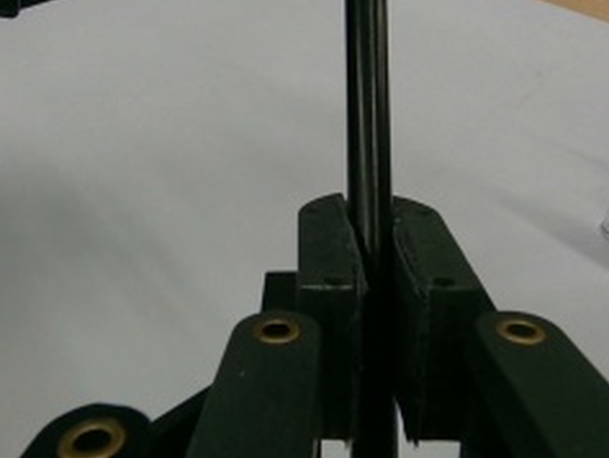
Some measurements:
[request] Give the depth of pixel x=425, y=16 relative to the camera. Report lengths in inches. Just the number.
[reply] 16.6
[request] I want to know how far pixel x=317, y=163 is from the camera. Report lengths in inches. Just the number.
[reply] 12.0
[request] Let me know the depth of pixel x=543, y=42. Report lengths in inches. Just the number.
[reply] 15.2
[request] How far does the camera sit from pixel x=106, y=189? Report lengths in inches. Just the number.
[reply] 11.7
[request] Could you tell me how far apart pixel x=576, y=109 and pixel x=57, y=209 really are? Report lengths in inches. Just the number.
[reply] 11.8
[request] Estimate the camera's range to pixel x=57, y=209. Report lengths in inches. Just the number.
[reply] 11.3
[request] What's the distance from my viewpoint to pixel x=576, y=109? Report lengths in inches. Just the number.
[reply] 12.9
[request] What's the distance to pixel x=286, y=147 from the camera position? Report lengths in inches. Just the number.
[reply] 12.4
